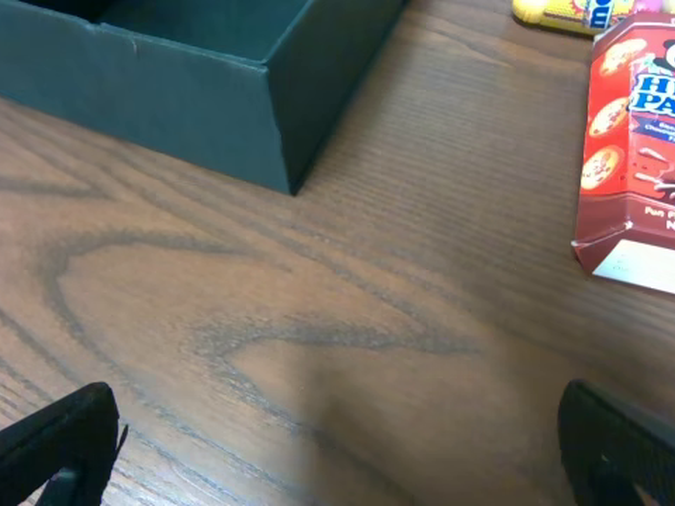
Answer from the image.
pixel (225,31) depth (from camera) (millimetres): 302
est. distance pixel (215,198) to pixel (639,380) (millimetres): 207
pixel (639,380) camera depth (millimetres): 185
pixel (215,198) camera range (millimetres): 234
